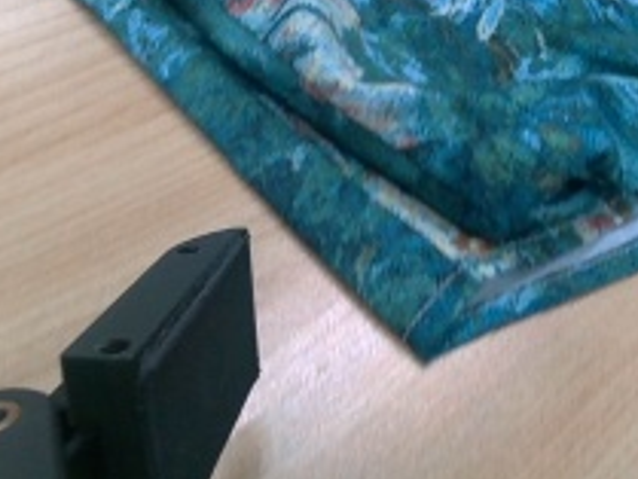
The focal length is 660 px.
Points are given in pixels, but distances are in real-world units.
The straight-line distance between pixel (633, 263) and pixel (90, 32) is 15.0 centimeters.
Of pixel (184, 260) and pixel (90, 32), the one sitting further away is pixel (90, 32).
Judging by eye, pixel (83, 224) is 14.6 centimeters from the camera.
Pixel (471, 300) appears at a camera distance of 13.8 centimeters.
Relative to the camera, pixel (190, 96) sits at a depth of 16.5 centimeters.
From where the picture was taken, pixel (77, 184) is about 15.2 centimeters away.
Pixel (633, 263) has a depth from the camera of 14.4 centimeters.
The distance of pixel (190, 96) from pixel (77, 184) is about 3.4 centimeters.
